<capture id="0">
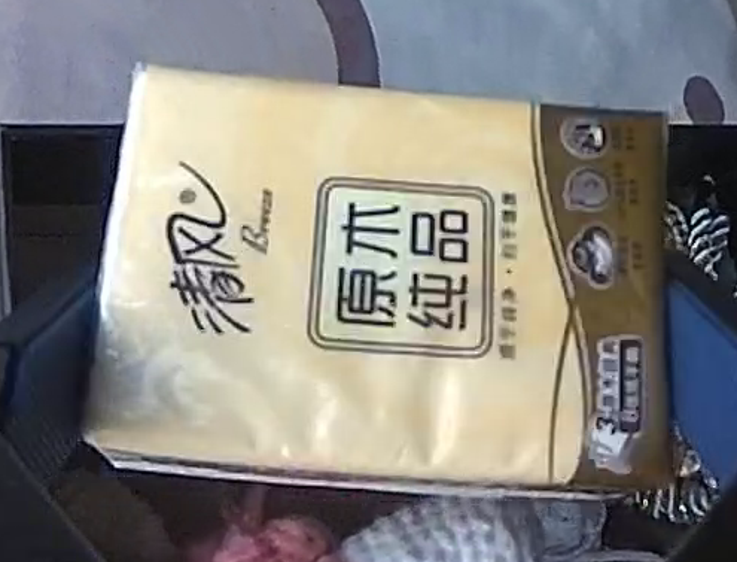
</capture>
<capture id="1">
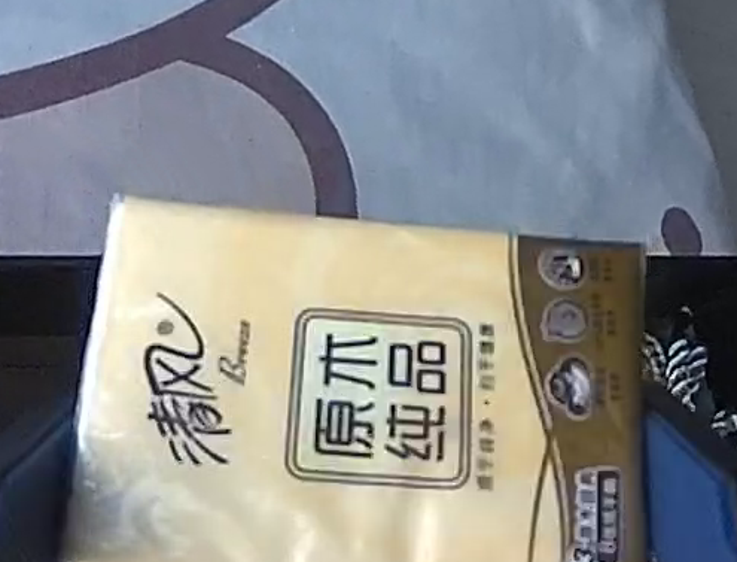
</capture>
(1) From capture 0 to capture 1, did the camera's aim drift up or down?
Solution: up
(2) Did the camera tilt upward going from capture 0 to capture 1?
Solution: yes
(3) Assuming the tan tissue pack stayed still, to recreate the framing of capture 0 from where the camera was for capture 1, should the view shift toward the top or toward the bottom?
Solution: toward the bottom
